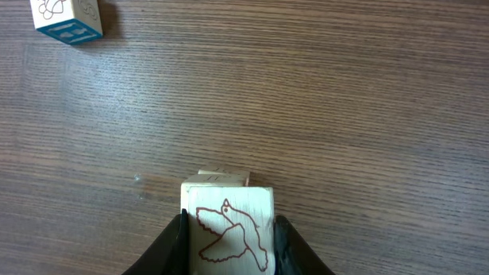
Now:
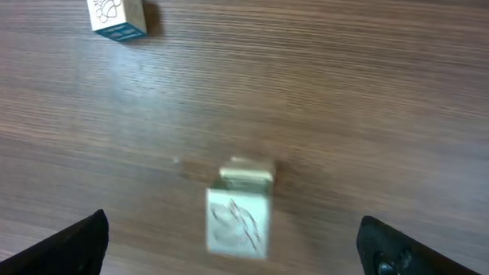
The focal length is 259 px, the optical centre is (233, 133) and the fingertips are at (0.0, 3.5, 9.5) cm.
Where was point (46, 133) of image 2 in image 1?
out of view
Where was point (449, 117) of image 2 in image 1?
[437, 117]
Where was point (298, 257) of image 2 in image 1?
out of view
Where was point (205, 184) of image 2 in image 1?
[172, 204]
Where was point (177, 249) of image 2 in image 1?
out of view
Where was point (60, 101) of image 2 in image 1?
[0, 113]
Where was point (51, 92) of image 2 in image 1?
out of view
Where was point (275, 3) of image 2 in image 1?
[243, 0]
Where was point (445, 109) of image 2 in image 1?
[433, 109]
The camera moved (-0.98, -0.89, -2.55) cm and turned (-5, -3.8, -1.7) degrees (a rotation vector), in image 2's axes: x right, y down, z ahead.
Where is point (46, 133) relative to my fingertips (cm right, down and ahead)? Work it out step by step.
Match in image 1: out of view, so can't triangulate
Estimated depth ≈ 24.5 cm
Right of the camera ≈ -17.9 cm
Down from the camera ≈ -0.1 cm
Offset = (right, down, depth) − fingertips = (-17.9, -0.1, 24.5) − (0.0, 3.5, 9.5) = (-17.9, -3.6, 15.0) cm
If I closed now, would that point be between the fingertips? no
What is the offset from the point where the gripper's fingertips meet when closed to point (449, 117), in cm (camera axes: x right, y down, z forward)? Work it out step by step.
Match in image 1: (437, 117)
Lens distortion: small
Corrected for the turn = (437, 117) rotated by (5, 3.8, 1.7) degrees = (469, 99)
Shift in x = 469 − 449 = 20 px
Pixels from centre = 469 − 233 = 236 px
Depth = (focal length × move right − pixels from centre × move ahead) / shift = (259 × (-0.98) − 236 × (-2.55)) / 20 = (-253.82 − (-601.8)) / 20 = 347.98 / 20 = 17.4 cm
Right of the camera ≈ 14.8 cm
Down from the camera ≈ -1.1 cm
Offset = (right, down, depth) − fingertips = (14.8, -1.1, 17.4) − (0.0, 3.5, 9.5) = (14.8, -4.6, 7.9) cm
If I closed now, would that point be between the fingertips? no
